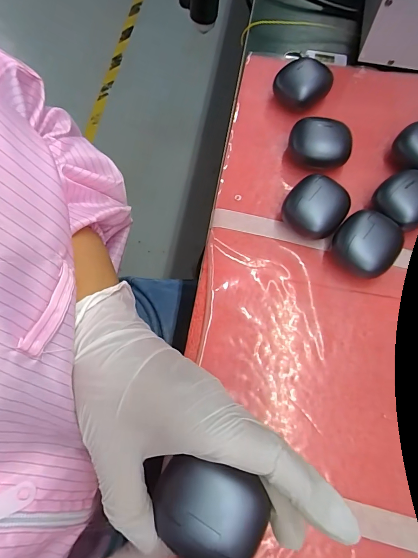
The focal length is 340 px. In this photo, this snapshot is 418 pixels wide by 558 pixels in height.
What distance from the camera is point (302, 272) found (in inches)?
11.62

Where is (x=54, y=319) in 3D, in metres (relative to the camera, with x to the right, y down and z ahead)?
(-0.072, 0.019, 0.161)

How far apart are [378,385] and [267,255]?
13.5 centimetres

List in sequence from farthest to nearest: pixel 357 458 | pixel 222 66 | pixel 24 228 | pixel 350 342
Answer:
pixel 222 66
pixel 350 342
pixel 357 458
pixel 24 228

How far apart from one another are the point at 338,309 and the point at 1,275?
24.2cm

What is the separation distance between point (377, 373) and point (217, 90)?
2.06 meters

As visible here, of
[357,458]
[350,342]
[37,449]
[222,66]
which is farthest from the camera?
[222,66]

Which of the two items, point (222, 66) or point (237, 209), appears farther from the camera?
point (222, 66)

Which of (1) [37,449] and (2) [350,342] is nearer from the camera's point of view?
(1) [37,449]

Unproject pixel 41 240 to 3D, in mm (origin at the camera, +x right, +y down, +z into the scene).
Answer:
(-75, -17, 155)

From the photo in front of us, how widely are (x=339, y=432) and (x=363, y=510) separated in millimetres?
49

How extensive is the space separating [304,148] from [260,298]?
14.7 cm

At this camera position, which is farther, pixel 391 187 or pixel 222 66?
pixel 222 66

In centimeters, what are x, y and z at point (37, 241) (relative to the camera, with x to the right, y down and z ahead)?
(-7.7, -1.7, 15.3)

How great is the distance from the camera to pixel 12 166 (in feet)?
0.47

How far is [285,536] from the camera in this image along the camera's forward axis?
17.4 centimetres

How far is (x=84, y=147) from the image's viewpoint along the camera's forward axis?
25.0cm

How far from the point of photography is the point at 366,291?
291 millimetres

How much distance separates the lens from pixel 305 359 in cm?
27.2

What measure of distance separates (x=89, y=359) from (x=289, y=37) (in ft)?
1.46

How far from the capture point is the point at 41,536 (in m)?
0.17

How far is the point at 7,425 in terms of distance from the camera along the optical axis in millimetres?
158

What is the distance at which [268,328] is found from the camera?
28.1 cm
